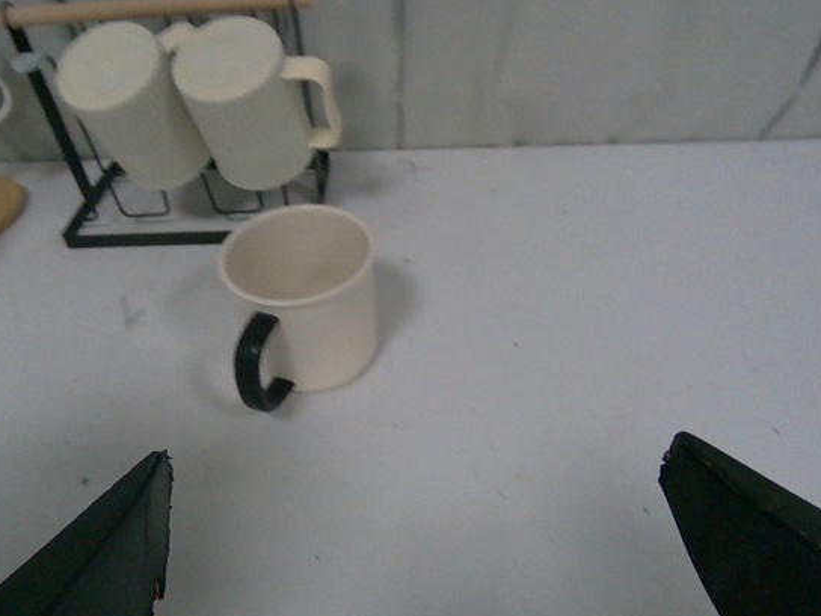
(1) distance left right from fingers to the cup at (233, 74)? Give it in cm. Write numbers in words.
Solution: eight centimetres left
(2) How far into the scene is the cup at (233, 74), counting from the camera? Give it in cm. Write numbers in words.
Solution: thirty-nine centimetres
